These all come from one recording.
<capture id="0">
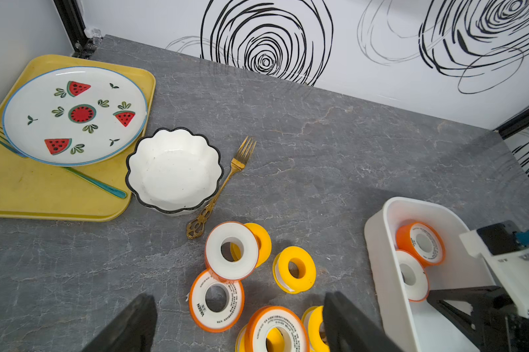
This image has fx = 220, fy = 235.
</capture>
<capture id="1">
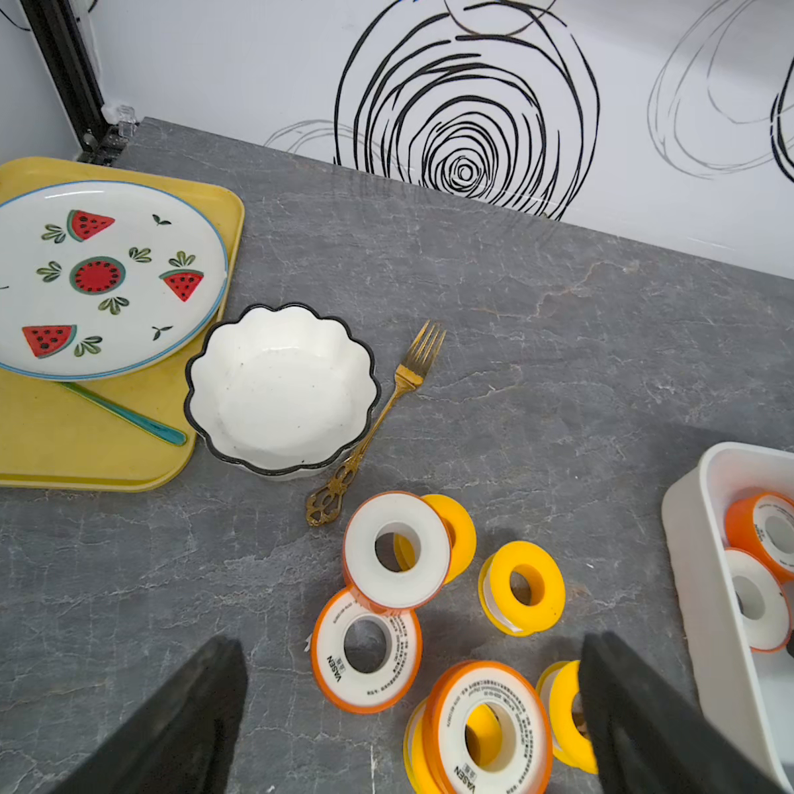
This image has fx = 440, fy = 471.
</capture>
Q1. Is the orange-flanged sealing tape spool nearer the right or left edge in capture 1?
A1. right

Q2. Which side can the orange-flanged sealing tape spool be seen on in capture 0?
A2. right

